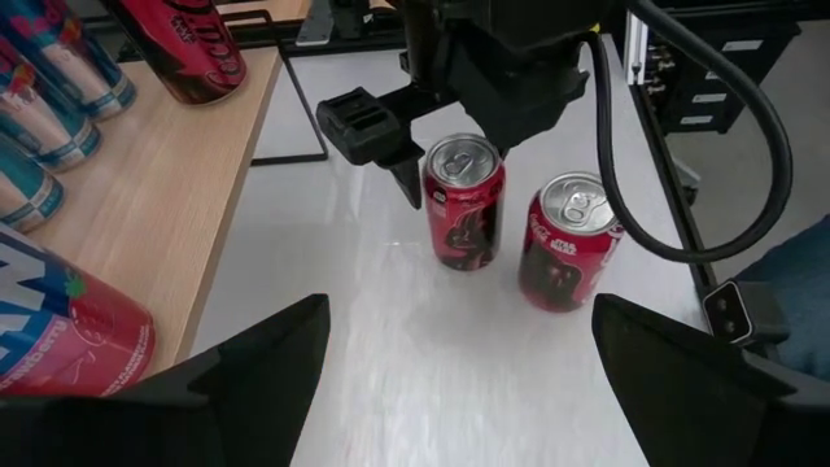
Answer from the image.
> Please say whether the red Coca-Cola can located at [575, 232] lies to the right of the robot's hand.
Yes.
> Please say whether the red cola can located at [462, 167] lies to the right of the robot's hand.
Yes.
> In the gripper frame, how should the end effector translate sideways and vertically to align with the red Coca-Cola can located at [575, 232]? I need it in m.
0.091 m right, 0.034 m down.
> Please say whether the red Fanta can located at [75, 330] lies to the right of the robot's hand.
No.
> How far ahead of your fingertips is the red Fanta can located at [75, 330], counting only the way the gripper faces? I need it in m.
0.047 m.
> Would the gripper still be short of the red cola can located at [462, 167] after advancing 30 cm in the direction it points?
No.
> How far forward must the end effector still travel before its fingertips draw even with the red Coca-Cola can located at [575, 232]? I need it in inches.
6.3 in.
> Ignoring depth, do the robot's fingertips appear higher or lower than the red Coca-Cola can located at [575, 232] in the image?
Lower.
